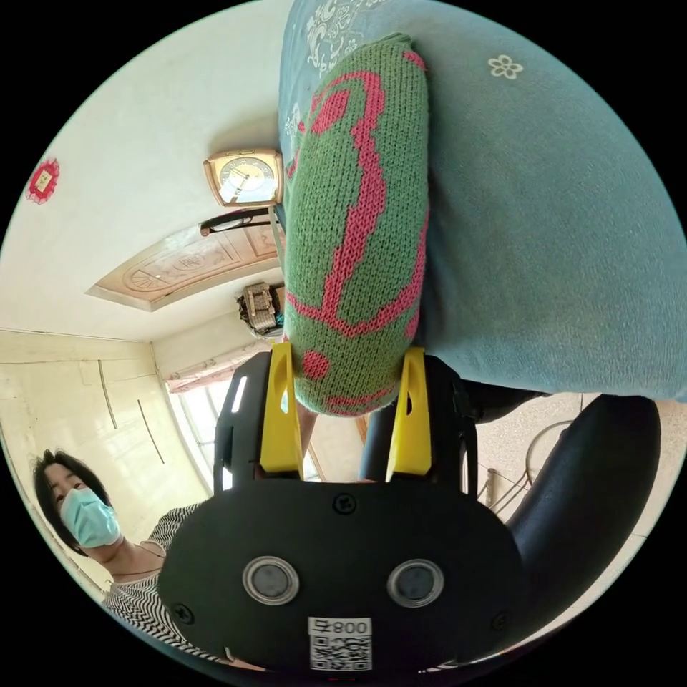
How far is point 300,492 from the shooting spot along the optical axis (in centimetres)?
4.6

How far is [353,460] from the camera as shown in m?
3.030

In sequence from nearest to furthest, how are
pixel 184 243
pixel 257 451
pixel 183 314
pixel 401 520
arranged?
pixel 401 520
pixel 257 451
pixel 184 243
pixel 183 314

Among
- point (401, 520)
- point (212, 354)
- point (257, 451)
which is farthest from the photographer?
point (212, 354)

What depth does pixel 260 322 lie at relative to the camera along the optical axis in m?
2.006

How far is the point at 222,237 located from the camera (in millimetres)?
1124

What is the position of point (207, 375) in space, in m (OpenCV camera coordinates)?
(-2.045, 0.391, 2.527)

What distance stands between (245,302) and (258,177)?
60.45 inches

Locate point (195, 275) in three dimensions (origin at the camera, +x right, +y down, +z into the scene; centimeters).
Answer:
(-138.0, -66.4, 145.5)

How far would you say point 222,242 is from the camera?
117.6 cm

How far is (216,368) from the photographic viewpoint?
8.217 feet

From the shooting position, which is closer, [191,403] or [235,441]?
[235,441]

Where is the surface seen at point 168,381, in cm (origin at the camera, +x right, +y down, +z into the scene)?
(-264.0, 48.0, 226.3)

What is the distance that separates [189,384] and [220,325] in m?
1.026

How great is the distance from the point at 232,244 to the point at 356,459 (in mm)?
3325

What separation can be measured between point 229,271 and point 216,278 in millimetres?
146

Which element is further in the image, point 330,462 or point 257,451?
point 330,462

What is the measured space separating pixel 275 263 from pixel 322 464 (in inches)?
116.41

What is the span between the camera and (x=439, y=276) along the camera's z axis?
10.9cm

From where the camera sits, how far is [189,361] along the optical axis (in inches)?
96.14

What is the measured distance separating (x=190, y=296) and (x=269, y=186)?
1.559 m

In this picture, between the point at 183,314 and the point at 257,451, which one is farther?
the point at 183,314

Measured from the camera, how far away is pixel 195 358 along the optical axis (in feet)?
8.067
